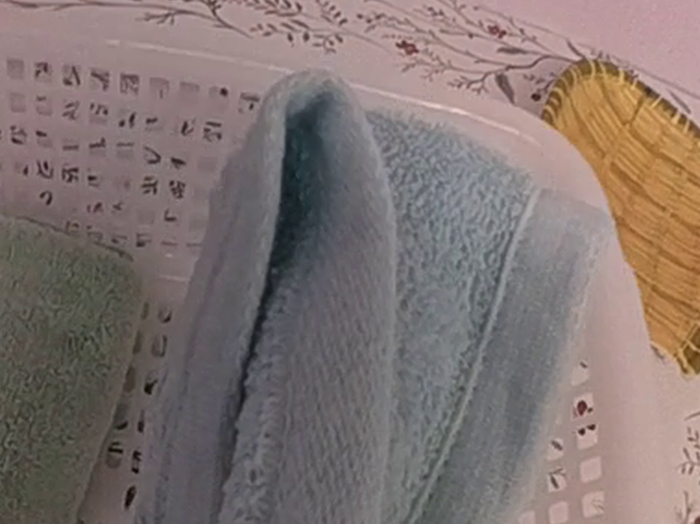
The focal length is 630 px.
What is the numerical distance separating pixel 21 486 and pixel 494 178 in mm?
153

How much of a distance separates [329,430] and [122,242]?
0.193 meters

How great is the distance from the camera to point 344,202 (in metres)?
0.095

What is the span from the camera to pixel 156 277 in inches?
10.11

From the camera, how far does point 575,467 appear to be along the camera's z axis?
0.169 metres

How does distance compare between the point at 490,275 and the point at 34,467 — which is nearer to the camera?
the point at 490,275

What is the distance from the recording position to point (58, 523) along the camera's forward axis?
0.165 meters

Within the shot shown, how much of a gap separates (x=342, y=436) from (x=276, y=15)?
0.362 m

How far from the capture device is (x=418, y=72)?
0.392 metres

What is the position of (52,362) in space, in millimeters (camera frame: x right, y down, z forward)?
(-92, 31, 179)

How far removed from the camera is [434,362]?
0.104m

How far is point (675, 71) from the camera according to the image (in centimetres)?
49.1

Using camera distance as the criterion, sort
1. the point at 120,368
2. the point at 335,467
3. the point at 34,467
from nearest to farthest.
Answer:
the point at 335,467
the point at 34,467
the point at 120,368

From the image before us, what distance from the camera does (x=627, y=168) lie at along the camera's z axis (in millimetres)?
394

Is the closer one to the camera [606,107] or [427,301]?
[427,301]

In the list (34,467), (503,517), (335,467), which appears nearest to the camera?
(335,467)

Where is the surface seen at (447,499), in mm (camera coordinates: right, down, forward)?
(17, 40, 101)

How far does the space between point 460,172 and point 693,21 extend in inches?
18.17

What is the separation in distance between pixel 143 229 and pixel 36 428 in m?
0.099

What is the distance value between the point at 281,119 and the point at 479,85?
0.334 m

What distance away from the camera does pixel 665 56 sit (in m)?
0.482

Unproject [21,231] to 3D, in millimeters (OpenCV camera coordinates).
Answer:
(-110, -11, 191)
